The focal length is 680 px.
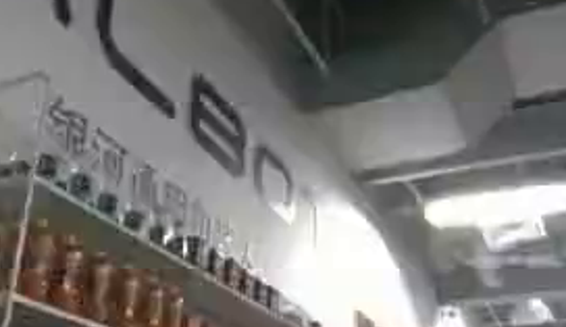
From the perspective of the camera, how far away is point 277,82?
6.041ft

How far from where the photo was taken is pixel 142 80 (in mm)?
1199

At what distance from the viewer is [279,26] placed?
6.442 ft

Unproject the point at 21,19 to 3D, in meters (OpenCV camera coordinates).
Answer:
(-0.374, -0.205, 0.932)

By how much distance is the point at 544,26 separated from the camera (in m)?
1.931

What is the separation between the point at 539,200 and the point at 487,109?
0.637m

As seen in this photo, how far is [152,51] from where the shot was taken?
125.8cm

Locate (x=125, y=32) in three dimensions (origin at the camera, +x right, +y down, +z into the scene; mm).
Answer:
(-283, -233, 1187)

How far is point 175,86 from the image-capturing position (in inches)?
51.68

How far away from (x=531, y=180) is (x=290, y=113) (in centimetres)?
110.0

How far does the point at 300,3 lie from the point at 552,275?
1.564 meters

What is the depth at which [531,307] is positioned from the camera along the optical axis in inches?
112.96

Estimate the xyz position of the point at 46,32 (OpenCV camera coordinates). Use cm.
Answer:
(-35.3, -19.5, 97.6)

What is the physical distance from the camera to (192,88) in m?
1.369

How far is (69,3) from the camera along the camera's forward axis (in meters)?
1.050
